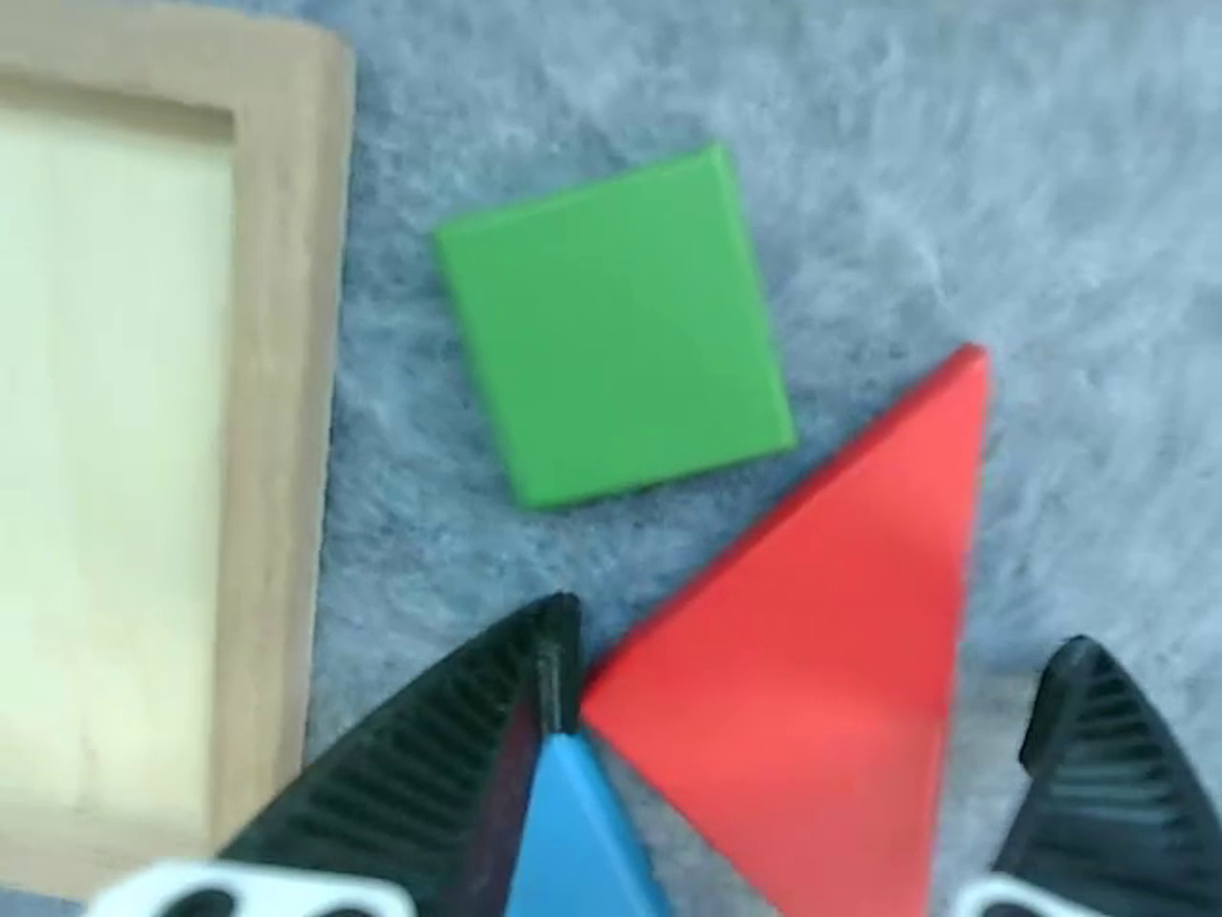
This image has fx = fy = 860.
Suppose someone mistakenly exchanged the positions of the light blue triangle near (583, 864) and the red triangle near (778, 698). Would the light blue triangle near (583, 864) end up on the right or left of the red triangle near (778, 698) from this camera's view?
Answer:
Right.
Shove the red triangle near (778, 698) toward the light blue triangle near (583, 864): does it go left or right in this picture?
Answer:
Left.
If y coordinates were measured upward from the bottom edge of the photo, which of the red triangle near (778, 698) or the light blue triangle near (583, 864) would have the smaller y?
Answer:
The light blue triangle.
